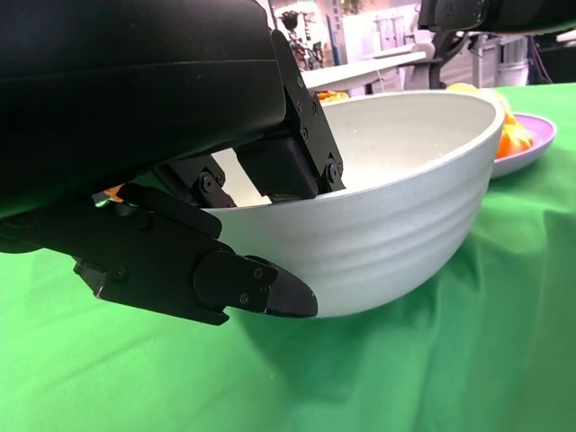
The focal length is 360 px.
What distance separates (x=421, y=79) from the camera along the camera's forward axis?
178.5 cm

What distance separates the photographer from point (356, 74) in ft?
4.219

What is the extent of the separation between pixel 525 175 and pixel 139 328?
1.111 feet

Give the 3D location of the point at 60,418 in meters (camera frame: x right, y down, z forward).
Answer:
(-0.125, 0.108, 0.186)

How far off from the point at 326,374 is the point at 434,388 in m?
0.051

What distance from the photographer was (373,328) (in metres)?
0.192

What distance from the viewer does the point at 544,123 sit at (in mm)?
341

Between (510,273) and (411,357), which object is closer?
(411,357)

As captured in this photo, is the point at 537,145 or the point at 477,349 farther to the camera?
the point at 537,145

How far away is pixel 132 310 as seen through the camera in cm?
26.4

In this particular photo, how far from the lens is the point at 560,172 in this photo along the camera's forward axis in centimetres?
30.0

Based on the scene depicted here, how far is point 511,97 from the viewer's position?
0.560 metres

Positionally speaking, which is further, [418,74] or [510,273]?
[418,74]

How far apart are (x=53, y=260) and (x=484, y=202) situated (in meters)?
0.439

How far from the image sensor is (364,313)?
20.3 cm

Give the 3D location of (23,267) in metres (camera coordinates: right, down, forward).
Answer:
(-0.300, 0.056, 0.386)

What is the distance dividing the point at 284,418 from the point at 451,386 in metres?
0.079
